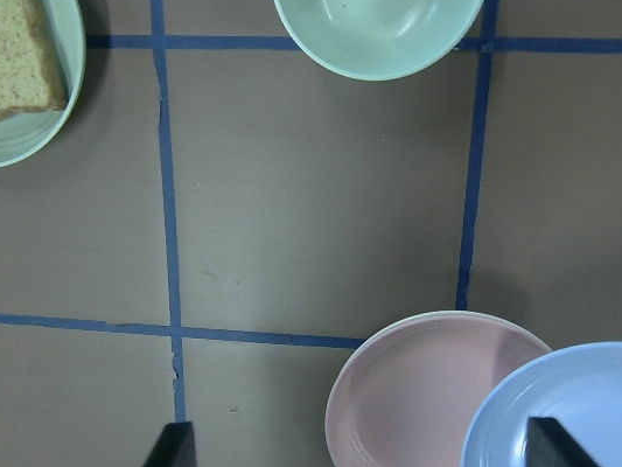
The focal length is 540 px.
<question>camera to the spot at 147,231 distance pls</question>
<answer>About 46.0cm.</answer>
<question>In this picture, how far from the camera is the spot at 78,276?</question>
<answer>About 47.8cm.</answer>
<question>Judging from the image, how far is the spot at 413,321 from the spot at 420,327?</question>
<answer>About 1.5cm.</answer>
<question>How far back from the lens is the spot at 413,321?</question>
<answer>About 41.6cm.</answer>
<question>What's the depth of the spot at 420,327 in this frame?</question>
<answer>About 42.7cm.</answer>
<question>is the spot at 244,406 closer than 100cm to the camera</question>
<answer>Yep.</answer>
